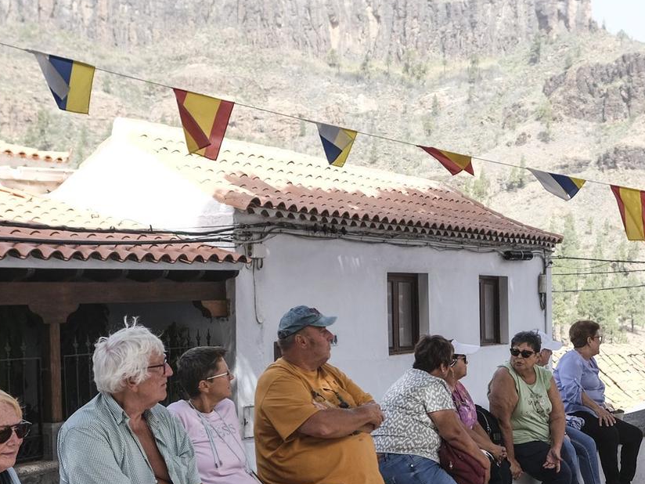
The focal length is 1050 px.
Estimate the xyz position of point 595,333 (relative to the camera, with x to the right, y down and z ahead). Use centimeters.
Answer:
(202, 67, 756)

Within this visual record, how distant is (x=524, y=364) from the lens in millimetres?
6459

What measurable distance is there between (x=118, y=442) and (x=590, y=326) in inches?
183

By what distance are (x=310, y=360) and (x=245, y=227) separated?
26.7 feet

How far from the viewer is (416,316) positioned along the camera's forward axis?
50.9 feet

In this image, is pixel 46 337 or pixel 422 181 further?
pixel 422 181

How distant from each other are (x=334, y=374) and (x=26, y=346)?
24.2 feet

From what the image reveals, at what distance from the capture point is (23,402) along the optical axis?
11.1 m

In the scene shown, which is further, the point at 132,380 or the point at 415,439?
the point at 415,439

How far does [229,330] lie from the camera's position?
12.7 m

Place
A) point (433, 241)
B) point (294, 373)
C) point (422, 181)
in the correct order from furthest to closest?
1. point (422, 181)
2. point (433, 241)
3. point (294, 373)

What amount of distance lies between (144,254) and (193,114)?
2570 mm

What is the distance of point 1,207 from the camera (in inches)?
492

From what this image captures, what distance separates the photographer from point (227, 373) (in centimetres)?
460

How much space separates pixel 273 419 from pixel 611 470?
395 cm

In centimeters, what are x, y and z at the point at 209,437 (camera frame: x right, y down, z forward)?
(-45, 78, 420)

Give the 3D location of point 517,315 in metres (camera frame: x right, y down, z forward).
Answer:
(3.37, 1.26, 17.87)

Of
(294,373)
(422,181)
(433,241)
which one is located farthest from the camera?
(422,181)

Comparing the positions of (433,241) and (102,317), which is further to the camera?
(433,241)

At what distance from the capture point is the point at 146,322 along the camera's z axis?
13.5m

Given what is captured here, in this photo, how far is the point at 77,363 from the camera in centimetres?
1149

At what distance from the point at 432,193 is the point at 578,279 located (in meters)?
51.9

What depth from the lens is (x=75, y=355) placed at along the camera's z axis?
11.4m
